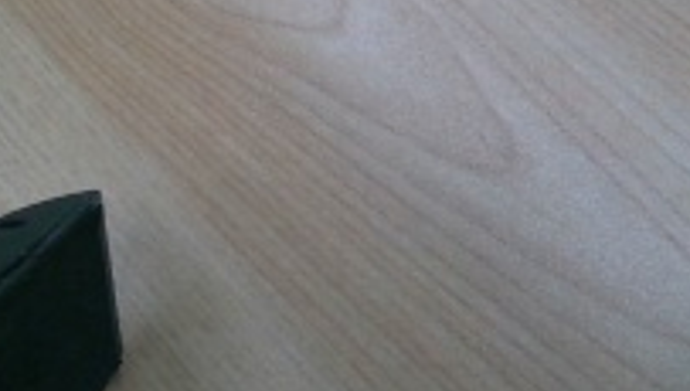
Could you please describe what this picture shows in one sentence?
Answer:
A light brown wood-grain surface fills most of the view, with part of a dark, angular object at the lower left edge.
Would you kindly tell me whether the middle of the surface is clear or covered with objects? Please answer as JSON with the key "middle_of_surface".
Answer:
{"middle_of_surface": "clear"}
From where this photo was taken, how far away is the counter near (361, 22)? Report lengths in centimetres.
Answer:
around 12.0 cm
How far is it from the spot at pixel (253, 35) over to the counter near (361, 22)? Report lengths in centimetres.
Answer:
around 1.8 cm
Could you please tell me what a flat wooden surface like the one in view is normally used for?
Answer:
Putting things on
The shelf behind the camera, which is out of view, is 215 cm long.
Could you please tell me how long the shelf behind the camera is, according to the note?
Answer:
215 cm
